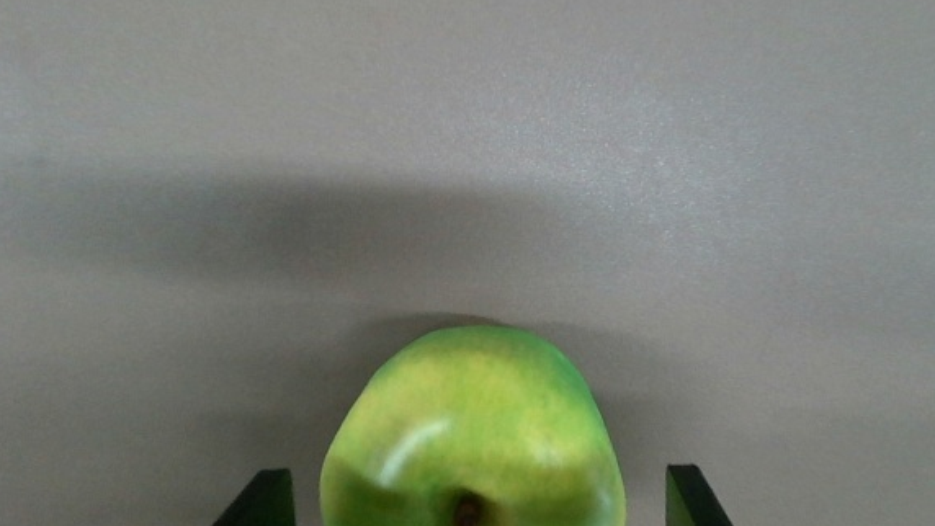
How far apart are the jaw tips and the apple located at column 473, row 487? about 0.012 metres
